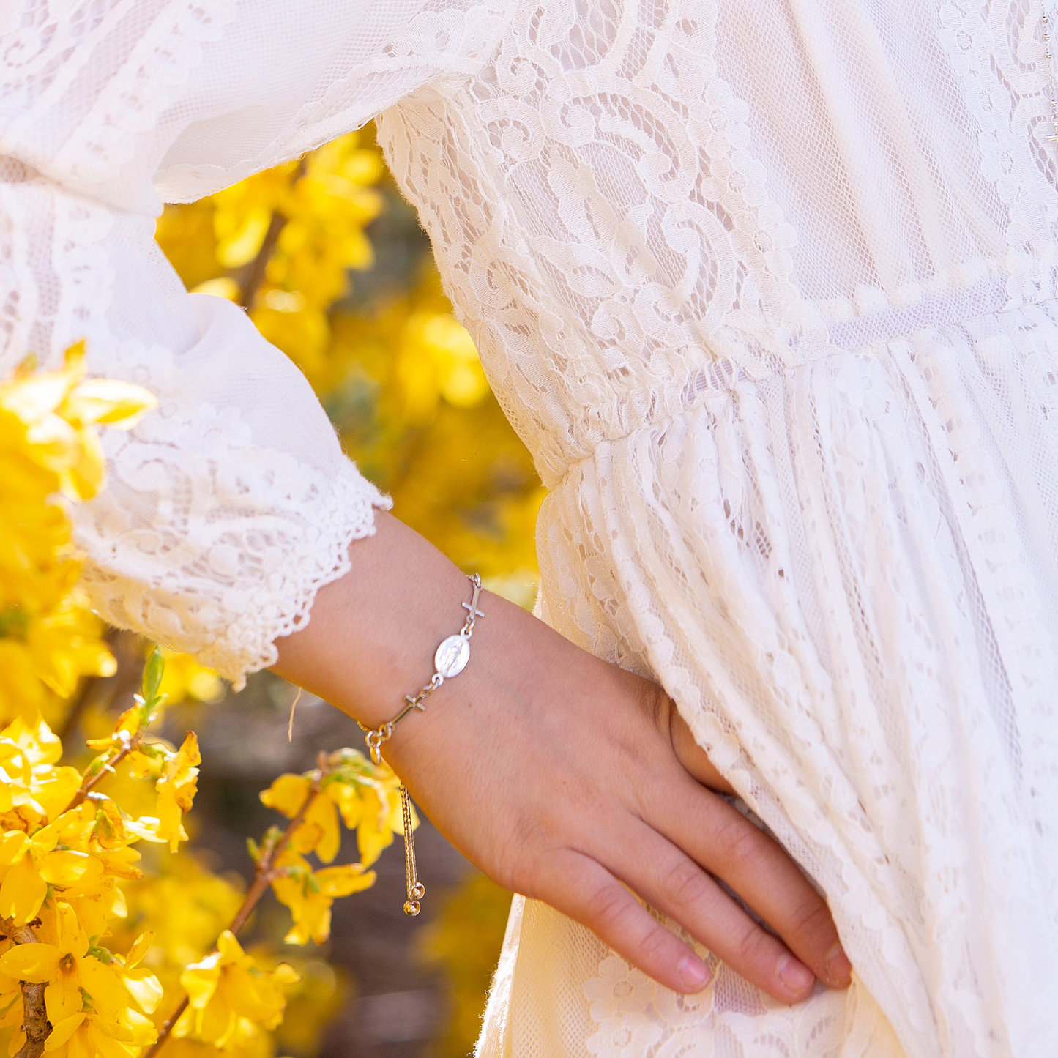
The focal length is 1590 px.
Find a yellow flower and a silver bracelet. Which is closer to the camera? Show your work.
Yellow flower: at (231, 993), depth ≈ 46.3 cm
Silver bracelet: at (379, 735), depth ≈ 38.4 cm
Compare the depths: 38.4 < 46.3
Closer to the camera: silver bracelet
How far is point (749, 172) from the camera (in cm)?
37.5
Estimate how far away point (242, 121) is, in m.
0.372
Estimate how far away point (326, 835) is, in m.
0.516
